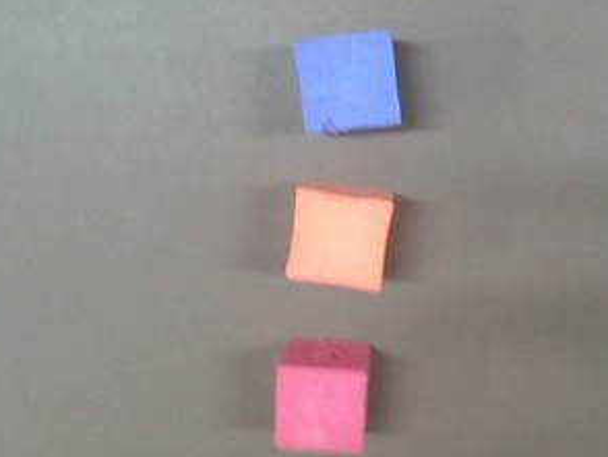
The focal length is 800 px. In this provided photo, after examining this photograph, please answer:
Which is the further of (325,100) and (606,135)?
(606,135)

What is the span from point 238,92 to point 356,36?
108 millimetres

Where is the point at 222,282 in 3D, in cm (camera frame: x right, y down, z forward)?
(-5.8, 3.9, 59.6)

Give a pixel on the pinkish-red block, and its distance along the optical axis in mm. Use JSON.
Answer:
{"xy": [321, 398], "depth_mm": 543}

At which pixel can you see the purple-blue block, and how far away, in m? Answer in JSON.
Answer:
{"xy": [348, 81], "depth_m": 0.508}

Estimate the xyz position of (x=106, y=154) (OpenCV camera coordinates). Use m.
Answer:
(-0.138, -0.053, 0.590)

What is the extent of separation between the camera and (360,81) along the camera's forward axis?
19.99 inches

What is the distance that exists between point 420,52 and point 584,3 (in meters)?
0.118

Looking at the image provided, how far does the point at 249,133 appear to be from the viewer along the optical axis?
57.7cm

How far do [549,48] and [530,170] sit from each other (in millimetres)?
86

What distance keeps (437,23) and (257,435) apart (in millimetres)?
329

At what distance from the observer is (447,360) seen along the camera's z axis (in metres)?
0.585

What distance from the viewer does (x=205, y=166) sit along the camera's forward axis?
23.00 inches

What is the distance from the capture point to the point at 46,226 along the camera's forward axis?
604mm

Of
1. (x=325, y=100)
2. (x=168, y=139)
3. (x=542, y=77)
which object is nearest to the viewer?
(x=325, y=100)

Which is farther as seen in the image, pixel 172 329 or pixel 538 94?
pixel 172 329

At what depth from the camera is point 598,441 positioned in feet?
1.905

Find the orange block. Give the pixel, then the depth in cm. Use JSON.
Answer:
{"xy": [342, 238], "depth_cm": 54.1}

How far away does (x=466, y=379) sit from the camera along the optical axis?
23.06 inches

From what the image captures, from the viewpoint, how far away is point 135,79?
1.902ft
